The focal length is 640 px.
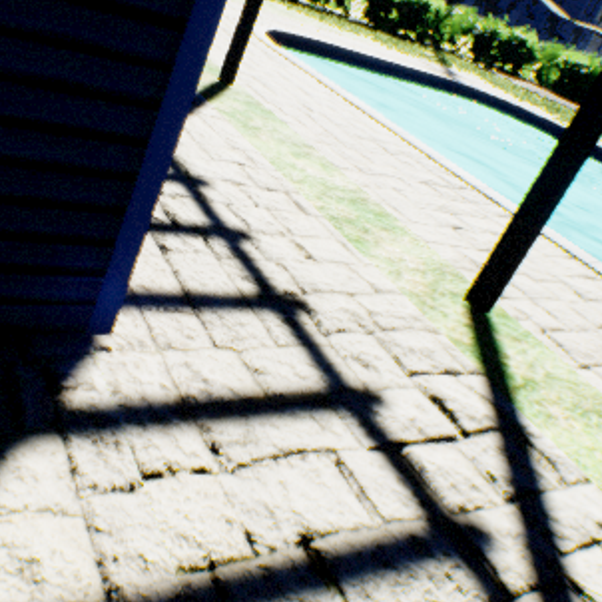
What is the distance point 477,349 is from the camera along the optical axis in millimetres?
4605

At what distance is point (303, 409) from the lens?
3.26 m

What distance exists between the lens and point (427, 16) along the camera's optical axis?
87.4ft

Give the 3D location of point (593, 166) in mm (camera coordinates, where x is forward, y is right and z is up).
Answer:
(17677, 7619, 3699)

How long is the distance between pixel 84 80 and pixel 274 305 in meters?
2.02

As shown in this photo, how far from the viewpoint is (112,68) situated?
2.25 meters

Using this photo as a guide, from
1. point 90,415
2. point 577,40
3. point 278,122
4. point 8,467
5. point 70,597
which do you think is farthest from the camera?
point 577,40

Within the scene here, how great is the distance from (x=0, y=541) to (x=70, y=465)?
1.26 feet

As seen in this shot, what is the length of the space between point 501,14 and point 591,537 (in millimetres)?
71289

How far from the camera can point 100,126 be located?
2.37 metres

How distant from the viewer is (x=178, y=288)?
3.66 meters

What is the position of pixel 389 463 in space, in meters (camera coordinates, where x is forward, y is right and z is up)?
(3.22, 0.39, -0.73)

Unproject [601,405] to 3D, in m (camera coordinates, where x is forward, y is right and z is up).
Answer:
(4.66, 1.94, -0.64)

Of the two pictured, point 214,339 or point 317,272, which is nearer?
point 214,339

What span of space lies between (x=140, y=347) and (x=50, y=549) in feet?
3.71

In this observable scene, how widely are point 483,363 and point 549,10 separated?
226 ft

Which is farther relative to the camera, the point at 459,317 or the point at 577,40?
the point at 577,40

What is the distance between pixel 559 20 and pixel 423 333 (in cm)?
7422

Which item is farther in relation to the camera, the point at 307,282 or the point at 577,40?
the point at 577,40

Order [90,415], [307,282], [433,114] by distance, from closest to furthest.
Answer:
[90,415]
[307,282]
[433,114]

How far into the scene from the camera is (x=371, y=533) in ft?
9.23

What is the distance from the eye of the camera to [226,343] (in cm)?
343

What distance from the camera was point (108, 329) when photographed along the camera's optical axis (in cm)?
305
